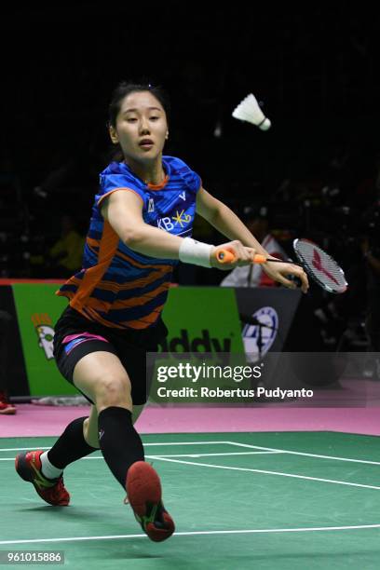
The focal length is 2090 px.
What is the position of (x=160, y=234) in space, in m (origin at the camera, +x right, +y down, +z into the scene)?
(-0.09, -0.16, 6.77)

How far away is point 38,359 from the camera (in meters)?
18.3

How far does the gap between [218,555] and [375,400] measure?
1277 centimetres

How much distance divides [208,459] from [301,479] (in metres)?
1.53

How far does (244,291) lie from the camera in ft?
64.6

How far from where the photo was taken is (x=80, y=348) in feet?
25.0

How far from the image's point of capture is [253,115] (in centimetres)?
1772

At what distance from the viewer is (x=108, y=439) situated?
279 inches

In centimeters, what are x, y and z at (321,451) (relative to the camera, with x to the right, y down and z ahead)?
(82, 104, 1305)

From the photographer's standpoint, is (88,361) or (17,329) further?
(17,329)

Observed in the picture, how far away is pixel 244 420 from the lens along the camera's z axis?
54.9ft

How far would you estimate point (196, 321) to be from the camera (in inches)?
753

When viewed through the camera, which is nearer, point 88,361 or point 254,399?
point 88,361

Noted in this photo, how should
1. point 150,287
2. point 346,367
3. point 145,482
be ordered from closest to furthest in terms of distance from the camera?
1. point 145,482
2. point 150,287
3. point 346,367

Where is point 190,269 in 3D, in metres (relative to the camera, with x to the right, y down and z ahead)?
(0.01, -0.19, 26.28)

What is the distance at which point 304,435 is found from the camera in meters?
14.8

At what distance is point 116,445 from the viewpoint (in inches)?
277

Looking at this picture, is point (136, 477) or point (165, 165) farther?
point (165, 165)

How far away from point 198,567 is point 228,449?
6403mm

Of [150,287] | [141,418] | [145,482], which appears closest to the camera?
[145,482]

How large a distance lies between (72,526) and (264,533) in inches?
29.8

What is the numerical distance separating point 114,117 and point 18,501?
2.19 m

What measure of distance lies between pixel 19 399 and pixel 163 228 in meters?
10.9
